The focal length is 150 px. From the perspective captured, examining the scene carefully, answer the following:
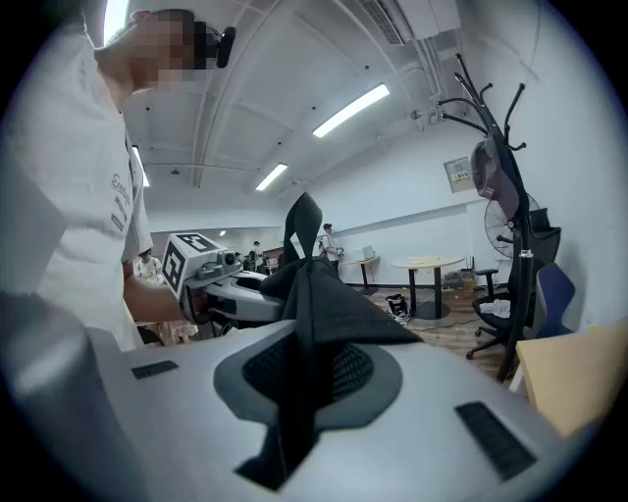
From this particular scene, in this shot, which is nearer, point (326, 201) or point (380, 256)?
point (380, 256)

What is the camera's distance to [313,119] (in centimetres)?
218.1

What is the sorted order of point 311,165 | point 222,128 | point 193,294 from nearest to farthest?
point 193,294, point 222,128, point 311,165

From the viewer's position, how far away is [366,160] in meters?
2.870

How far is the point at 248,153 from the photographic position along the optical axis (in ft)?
9.393

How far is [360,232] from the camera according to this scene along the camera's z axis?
10.797 ft

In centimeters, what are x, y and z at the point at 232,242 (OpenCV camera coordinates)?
(-274.7, -17.0, 451.0)

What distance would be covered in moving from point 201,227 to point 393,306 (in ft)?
15.676

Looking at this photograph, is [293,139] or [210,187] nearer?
[293,139]

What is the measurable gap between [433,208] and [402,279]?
1.516 m

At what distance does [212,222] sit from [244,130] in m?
2.609

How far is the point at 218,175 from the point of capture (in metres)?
3.320

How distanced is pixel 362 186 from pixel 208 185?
422.3 cm

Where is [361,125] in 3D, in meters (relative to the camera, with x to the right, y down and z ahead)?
(0.864, -2.284, 2.248)

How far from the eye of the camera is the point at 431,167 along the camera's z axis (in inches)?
81.40

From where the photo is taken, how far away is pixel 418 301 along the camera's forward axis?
6.639 ft

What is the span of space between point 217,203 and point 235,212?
0.579 meters

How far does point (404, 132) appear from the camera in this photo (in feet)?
7.236

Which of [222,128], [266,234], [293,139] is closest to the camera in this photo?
[222,128]

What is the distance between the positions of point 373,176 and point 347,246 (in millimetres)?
1697

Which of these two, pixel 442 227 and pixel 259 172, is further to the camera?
pixel 259 172

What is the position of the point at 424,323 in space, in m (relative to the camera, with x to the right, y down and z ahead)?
(1.335, 0.925, 1.461)

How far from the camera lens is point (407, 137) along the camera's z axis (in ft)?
7.224
